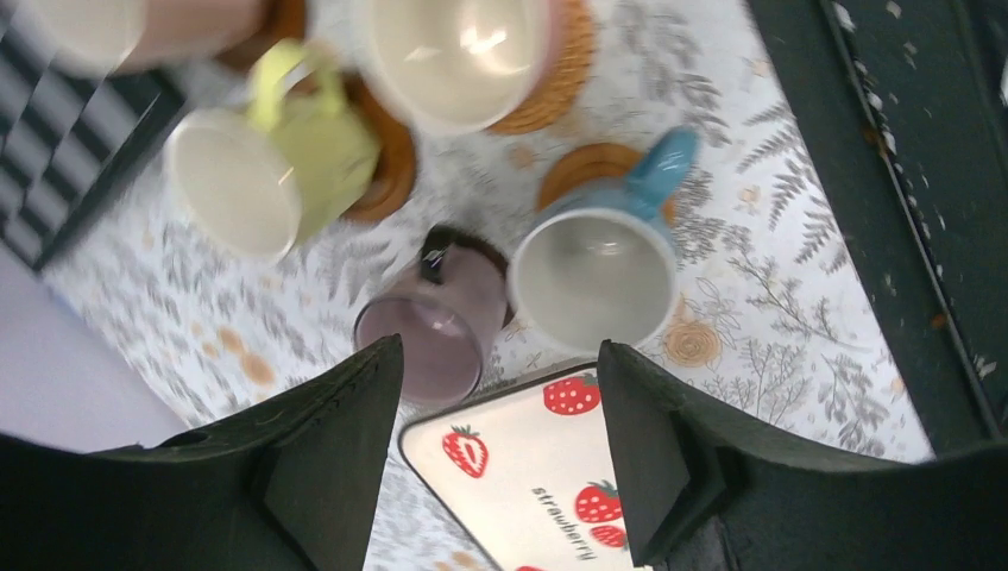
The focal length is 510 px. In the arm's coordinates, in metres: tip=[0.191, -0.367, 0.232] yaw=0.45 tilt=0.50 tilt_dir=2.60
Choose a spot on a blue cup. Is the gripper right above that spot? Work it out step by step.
Blue cup: pixel (593, 264)
Where the gripper would land: (594, 187)
Gap right in the image: about 0.005 m
Gap up in the image: about -0.042 m
Image right, in the arm's axes = (cos(yaw), sin(yaw)) = (cos(0.45), sin(0.45)) = (0.900, 0.435)
Image up, in the arm's axes = (-sin(yaw), cos(yaw)) = (-0.435, 0.900)
Move = gap right * image right + gap up * image up = 0.005 * (0.900, 0.435) + (-0.042) * (-0.435, 0.900) = (0.023, -0.036) m
Target = tip + move = (0.191, -0.367) + (0.023, -0.036) = (0.214, -0.403) m
Length of the move = sqrt(0.023^2 + (-0.036)^2) = 0.043 m
Lined up (within 0.02 m)? 0.043 >= 0.02, so no
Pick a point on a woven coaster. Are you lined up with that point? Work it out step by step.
Woven coaster: pixel (547, 104)
Where the gripper would land: (594, 187)
Gap right in the image: about -0.035 m
Gap up in the image: about 0.047 m
Image right, in the arm's axes = (cos(yaw), sin(yaw)) = (cos(0.45), sin(0.45)) = (0.900, 0.435)
Image up, in the arm's axes = (-sin(yaw), cos(yaw)) = (-0.435, 0.900)
Move = gap right * image right + gap up * image up = -0.035 * (0.900, 0.435) + 0.047 * (-0.435, 0.900) = (-0.052, 0.027) m
Target = tip + move = (0.191, -0.367) + (-0.052, 0.027) = (0.139, -0.340) m
Length of the move = sqrt((-0.052)^2 + 0.027^2) = 0.059 m
Lined up (within 0.02 m)? 0.059 >= 0.02, so no
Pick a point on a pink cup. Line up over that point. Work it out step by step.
Pink cup: pixel (439, 306)
Where the gripper would land: (594, 187)
Gap right in the image: about -0.077 m
Gap up in the image: about -0.059 m
Image right, in the arm's axes = (cos(yaw), sin(yaw)) = (cos(0.45), sin(0.45)) = (0.900, 0.435)
Image up, in the arm's axes = (-sin(yaw), cos(yaw)) = (-0.435, 0.900)
Move = gap right * image right + gap up * image up = -0.077 * (0.900, 0.435) + (-0.059) * (-0.435, 0.900) = (-0.044, -0.087) m
Target = tip + move = (0.191, -0.367) + (-0.044, -0.087) = (0.147, -0.454) m
Length of the move = sqrt((-0.044)^2 + (-0.087)^2) = 0.097 m
Already lined up (within 0.02 m)? 0.097 >= 0.02, so no
